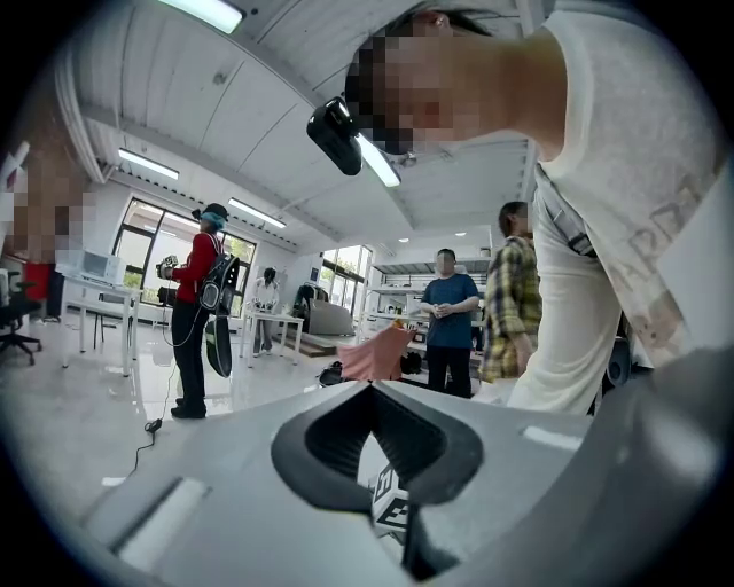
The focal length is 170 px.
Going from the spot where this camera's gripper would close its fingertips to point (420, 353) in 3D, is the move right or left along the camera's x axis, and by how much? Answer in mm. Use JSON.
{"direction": "right", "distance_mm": 836}

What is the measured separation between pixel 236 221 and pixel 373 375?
481.6cm

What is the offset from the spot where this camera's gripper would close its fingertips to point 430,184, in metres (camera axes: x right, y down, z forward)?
(0.887, -1.659, 2.071)

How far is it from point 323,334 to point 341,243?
8.485ft

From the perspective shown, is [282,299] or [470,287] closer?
[470,287]

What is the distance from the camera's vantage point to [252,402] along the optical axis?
1.269m

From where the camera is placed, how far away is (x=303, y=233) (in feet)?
14.258

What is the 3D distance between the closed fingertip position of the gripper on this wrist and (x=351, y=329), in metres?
5.959

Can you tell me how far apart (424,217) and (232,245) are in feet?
15.885

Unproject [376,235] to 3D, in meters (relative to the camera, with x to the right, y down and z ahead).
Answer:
(0.174, -1.297, 3.681)

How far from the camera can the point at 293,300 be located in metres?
5.326

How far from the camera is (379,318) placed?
2.760 m

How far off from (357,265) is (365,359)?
5.182 meters

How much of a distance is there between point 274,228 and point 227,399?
423.8 cm

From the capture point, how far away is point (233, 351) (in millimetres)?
2453

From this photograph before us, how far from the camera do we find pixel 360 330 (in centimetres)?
296.4

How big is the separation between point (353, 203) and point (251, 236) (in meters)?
3.274

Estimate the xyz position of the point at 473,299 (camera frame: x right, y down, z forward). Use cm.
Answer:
(96.6, 5.0, 146.4)

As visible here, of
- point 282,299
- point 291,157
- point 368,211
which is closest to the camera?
point 291,157

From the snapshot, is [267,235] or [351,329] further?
[351,329]

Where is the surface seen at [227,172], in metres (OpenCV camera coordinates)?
(-2.240, -1.941, 1.944)

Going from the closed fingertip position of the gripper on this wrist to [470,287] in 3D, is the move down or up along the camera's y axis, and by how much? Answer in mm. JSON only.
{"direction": "up", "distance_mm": 124}

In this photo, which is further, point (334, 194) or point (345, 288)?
point (345, 288)

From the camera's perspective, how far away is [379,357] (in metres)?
1.562

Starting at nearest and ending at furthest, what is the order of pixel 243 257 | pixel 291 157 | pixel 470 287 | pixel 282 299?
pixel 470 287 → pixel 291 157 → pixel 243 257 → pixel 282 299

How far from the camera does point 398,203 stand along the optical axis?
2.584 meters

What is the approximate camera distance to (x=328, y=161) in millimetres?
1983
